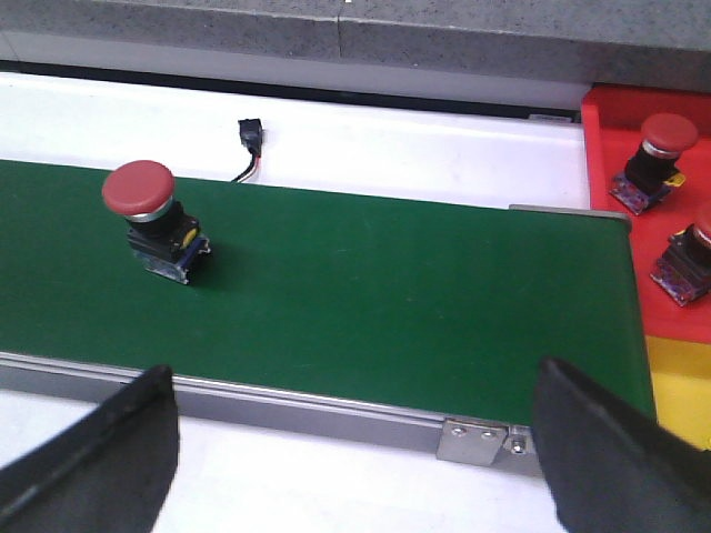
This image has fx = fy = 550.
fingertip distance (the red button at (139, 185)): 8.5 inches
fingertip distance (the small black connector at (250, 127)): 16.9 inches
